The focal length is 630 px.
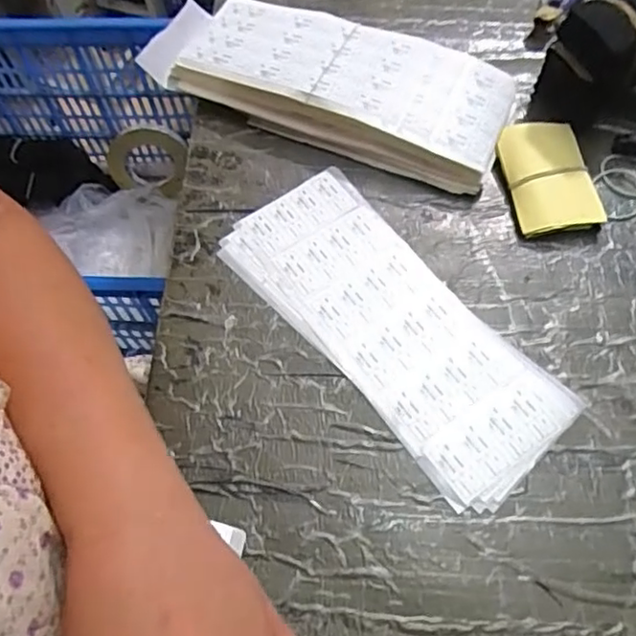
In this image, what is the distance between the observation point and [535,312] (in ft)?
1.428

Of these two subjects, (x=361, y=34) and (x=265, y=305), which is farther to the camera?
(x=361, y=34)

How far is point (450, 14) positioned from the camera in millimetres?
562

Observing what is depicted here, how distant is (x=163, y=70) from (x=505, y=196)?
0.948ft

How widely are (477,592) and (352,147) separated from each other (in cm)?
32.3

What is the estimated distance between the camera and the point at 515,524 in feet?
1.226

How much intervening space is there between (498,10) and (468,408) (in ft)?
1.227

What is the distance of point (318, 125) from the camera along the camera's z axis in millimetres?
488

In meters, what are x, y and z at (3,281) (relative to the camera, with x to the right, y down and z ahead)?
(-0.160, -0.019, 0.319)

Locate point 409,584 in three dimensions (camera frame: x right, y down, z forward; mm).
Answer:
(52, 153, 360)

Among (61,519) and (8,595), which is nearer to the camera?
(8,595)

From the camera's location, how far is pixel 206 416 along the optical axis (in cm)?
40.3

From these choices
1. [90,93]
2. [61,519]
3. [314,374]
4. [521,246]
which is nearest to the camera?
[61,519]

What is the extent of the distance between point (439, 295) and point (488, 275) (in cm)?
3.9

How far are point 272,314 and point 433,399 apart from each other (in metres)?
0.124

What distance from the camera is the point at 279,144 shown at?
1.640 feet

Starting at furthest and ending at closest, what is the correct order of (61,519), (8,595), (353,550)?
(353,550) > (61,519) > (8,595)

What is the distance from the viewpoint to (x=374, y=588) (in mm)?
359

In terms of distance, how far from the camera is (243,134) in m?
0.508

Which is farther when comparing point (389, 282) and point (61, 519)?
point (389, 282)

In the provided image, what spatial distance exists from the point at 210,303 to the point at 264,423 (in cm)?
9.6

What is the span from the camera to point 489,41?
548mm

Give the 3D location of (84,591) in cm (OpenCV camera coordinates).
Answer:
(-9.8, 11.5, 26.4)
